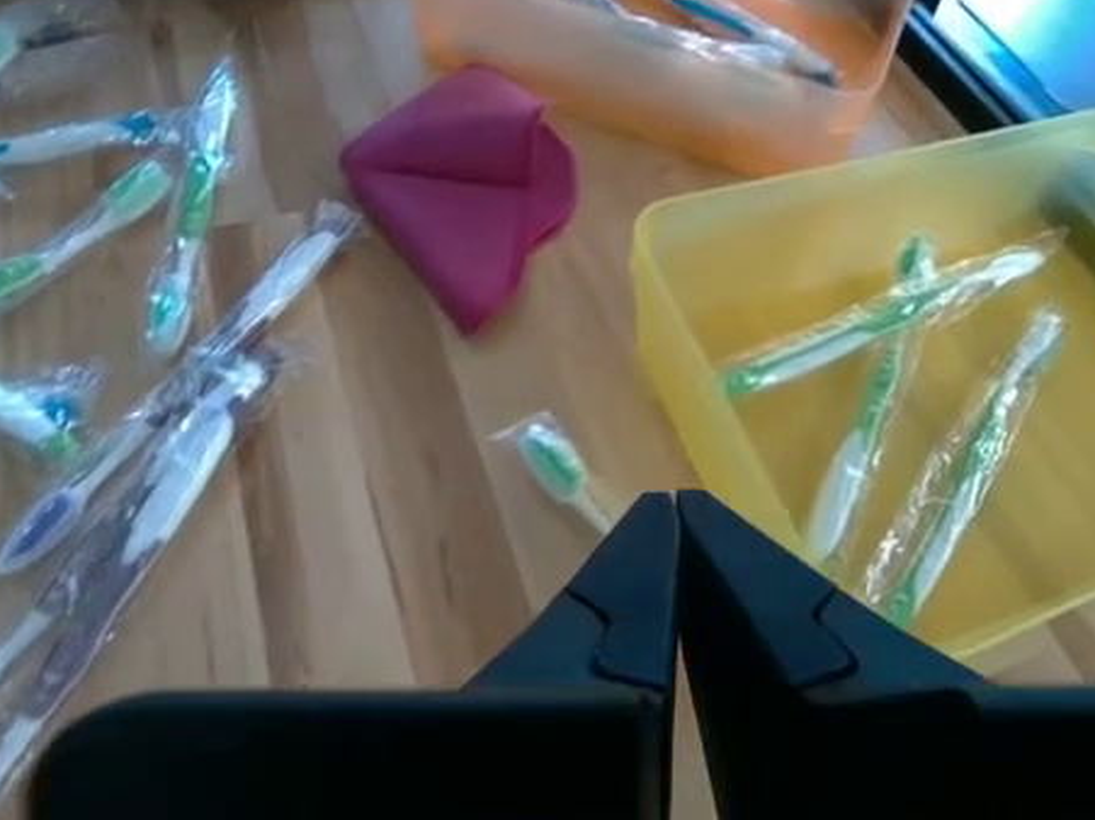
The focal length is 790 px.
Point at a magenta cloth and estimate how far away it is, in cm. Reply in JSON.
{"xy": [462, 180], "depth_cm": 36.9}
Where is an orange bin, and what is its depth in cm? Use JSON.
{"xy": [770, 124], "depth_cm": 37.7}
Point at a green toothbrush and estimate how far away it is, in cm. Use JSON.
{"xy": [965, 467], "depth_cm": 31.1}
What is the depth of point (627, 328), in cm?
34.6
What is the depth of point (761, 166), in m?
0.397
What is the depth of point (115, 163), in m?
0.369
